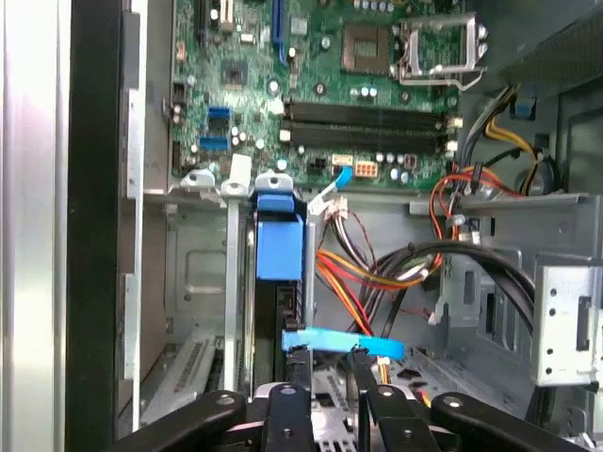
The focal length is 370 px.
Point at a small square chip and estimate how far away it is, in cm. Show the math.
Position in the image: (365, 56)
Endpoints: (364, 73), (368, 25)
Span in pixels = sqrt((368 - 364)**2 + (73 - 25)**2) = 48 px
Actual span ~ 4.2 cm
Distance = focal length * actual span / span in pixels = 370 * 4.2 / 48 = 32.4 cm
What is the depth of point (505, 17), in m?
0.285
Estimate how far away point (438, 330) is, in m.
0.349
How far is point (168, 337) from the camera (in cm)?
31.6
